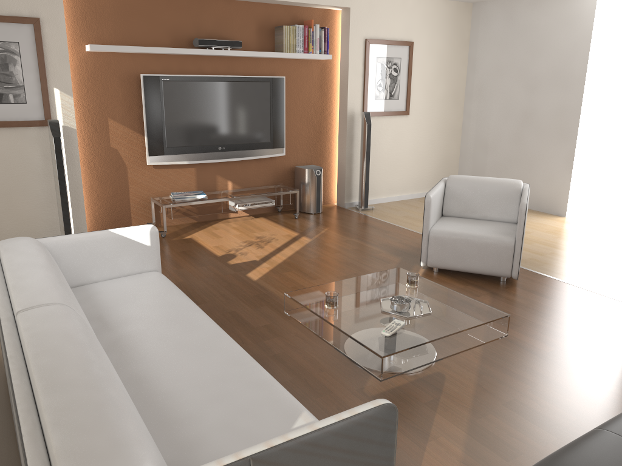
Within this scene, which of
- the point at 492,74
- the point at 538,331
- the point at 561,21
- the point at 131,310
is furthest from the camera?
the point at 492,74

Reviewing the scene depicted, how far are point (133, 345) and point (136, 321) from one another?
0.24 metres

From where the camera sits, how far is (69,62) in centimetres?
490

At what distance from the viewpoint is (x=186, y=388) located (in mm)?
2052

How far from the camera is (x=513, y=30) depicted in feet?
21.5

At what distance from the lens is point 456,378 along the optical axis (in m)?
2.86

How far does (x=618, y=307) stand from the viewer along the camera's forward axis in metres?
3.79

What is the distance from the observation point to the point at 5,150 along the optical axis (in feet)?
15.0

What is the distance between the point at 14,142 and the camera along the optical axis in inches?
181

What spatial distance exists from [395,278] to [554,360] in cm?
102

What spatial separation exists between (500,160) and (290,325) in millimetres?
4647

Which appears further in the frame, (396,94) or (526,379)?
(396,94)

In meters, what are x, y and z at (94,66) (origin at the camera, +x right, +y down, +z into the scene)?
(-2.02, -1.55, 5.02)

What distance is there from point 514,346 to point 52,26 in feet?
14.4

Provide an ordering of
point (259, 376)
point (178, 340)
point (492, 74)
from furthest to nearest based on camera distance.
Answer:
point (492, 74)
point (178, 340)
point (259, 376)

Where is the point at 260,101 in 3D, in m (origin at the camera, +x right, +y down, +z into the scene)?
(-0.56, -1.45, 5.90)

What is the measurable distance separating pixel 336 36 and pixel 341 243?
2651 millimetres

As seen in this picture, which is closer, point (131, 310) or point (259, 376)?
point (259, 376)

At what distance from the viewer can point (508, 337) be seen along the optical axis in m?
3.32

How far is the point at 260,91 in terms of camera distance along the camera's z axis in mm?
5878

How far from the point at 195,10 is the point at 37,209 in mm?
2460

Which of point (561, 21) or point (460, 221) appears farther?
point (561, 21)

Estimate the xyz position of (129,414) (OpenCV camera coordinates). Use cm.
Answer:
(-47, 47, 140)
